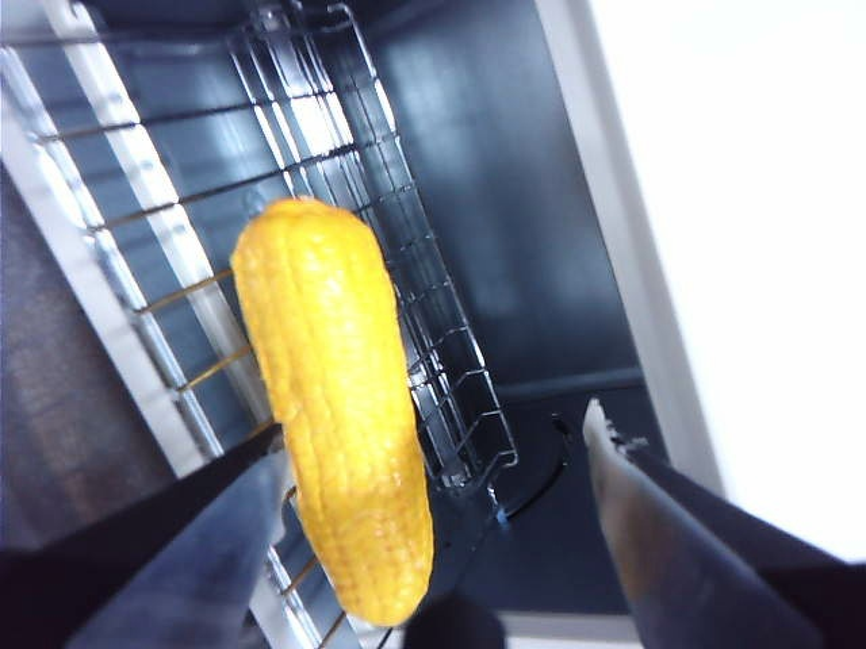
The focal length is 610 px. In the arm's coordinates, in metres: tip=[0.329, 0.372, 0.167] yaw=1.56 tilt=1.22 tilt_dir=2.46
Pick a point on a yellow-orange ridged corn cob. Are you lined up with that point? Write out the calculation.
Yellow-orange ridged corn cob: at (340, 407)
Going straight down, the gripper lands at: (43, 494)
Offset right in the image ≈ 0.012 m
Offset up in the image ≈ 0.017 m
Image right, in the arm's axes = (cos(yaw), sin(yaw)) = (cos(1.56), sin(1.56)) = (0.011, 1.000)
Image up, in the arm's axes = (-sin(yaw), cos(yaw)) = (-1.000, 0.011)
Move = offset right × image right + offset up × image up = 0.012 × (0.011, 1.000) + 0.017 × (-1.000, 0.011) = (-0.017, 0.012) m
New position = tip + move = (0.329, 0.372) + (-0.017, 0.012) = (0.312, 0.384) m
Length of the move = √((-0.017)² + 0.012²) = 0.021 m
Lined up (within 0.02 m)? 0.021 ≥ 0.02, so no
